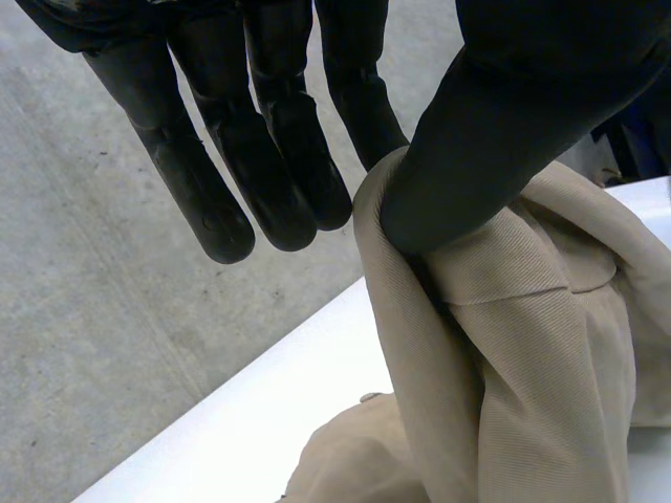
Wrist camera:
Input: Give the depth of the surface at x=83, y=325 relative to the camera. Use cm. Format: JSON
Output: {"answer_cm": 61.1}
Input: How far is the surface at x=83, y=325 located from the surface at x=132, y=337? Use cm. Format: JSON
Output: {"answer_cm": 7.2}
Input: Looking at this photo, what's the depth of the surface at x=15, y=161? Use cm. Format: JSON
Output: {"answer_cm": 58.1}
Input: From where this photo was taken, how far away is the surface at x=117, y=113? Use cm. Format: JSON
Output: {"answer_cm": 65.9}
Input: How far away does the surface at x=163, y=232 sit from the point where this was shot? Use cm. Format: JSON
Output: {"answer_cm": 68.3}
Input: Check: the surface at x=133, y=388 nearer than 30 centimetres to camera? Format: JSON
Output: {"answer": false}
Input: Checking: how far is the surface at x=57, y=307 from my camera right now? Use cm. Format: JSON
Output: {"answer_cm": 59.5}
